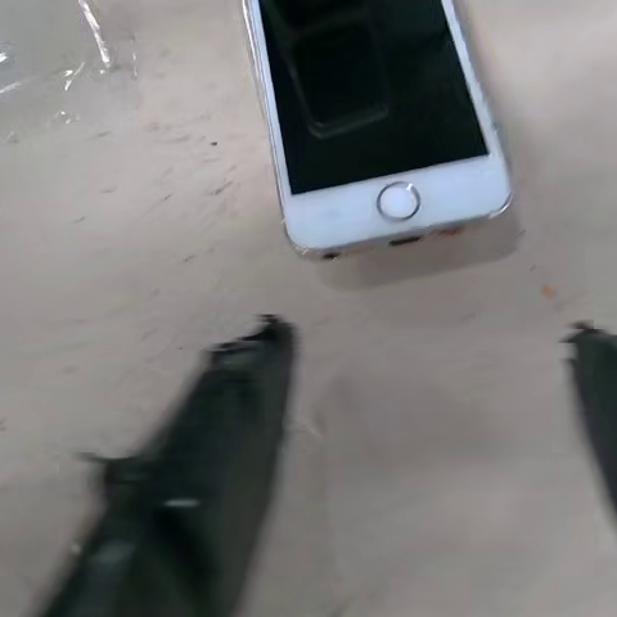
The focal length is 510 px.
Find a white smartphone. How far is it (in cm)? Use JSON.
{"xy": [390, 157], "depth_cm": 12.4}
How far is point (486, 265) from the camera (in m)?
0.132
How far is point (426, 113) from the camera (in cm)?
12.7
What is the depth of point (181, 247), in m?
0.137
